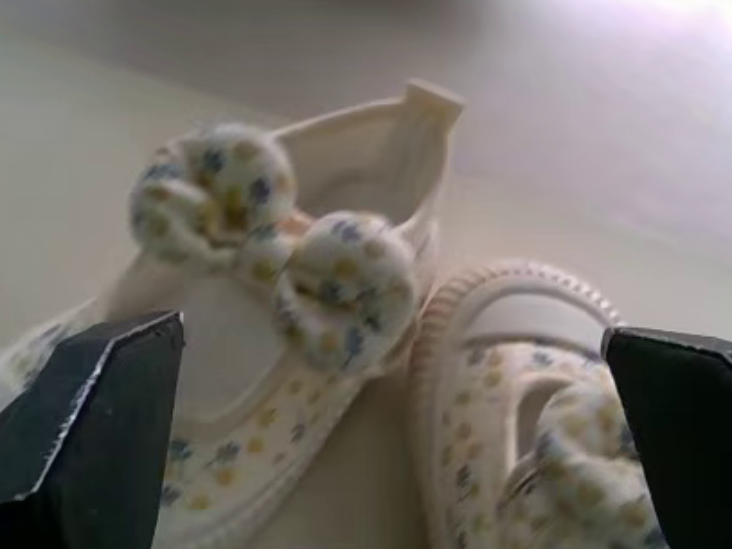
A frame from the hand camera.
Depth check: is the point at 628,47 in front of the point at 189,269 from the camera's point of view?

no

Estimate the camera's range to the point at 545,8.

roughly 38.3 centimeters

From where this photo was taken, how far away is the point at 556,60?

roughly 36.1 centimeters

How far is it from the point at 205,404 over to the point at 556,60?

roughly 27.7 centimeters

which is deeper the point at 696,279 or the point at 493,283

the point at 696,279

Depth reading at the point at 205,404?

roughly 15.8 centimeters

